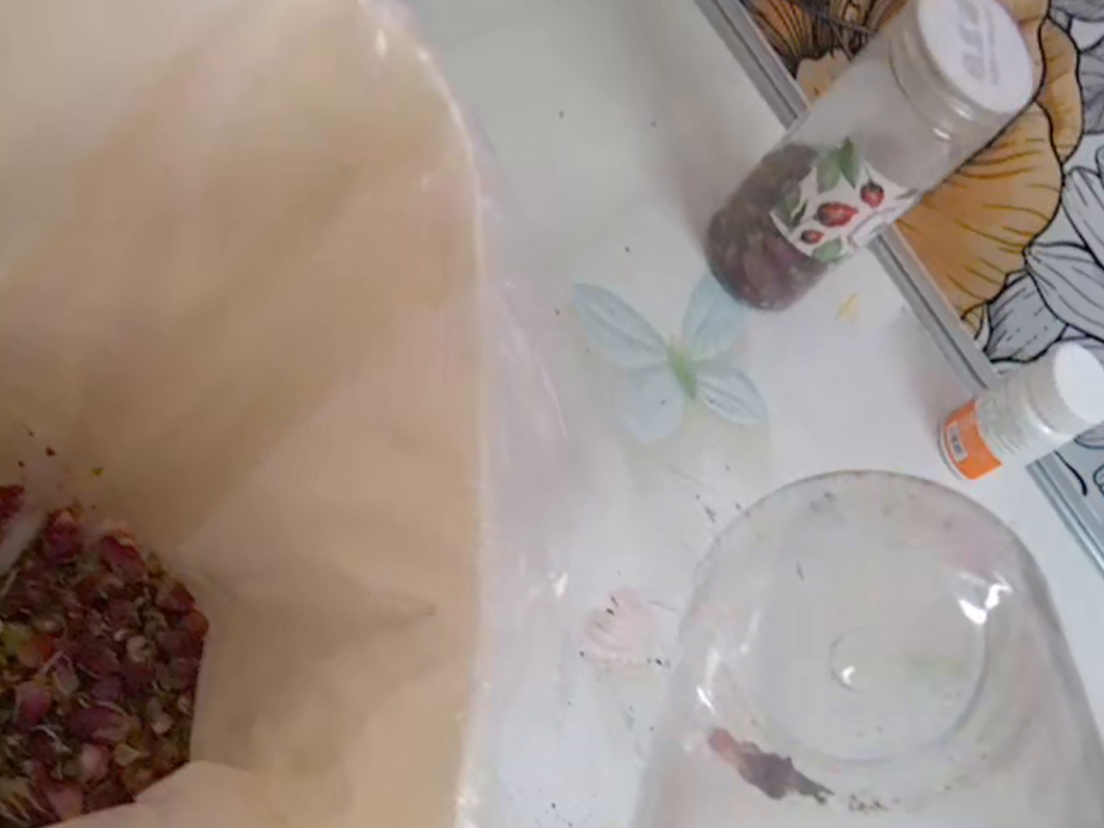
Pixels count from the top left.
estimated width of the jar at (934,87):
62 mm
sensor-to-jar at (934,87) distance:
481 mm
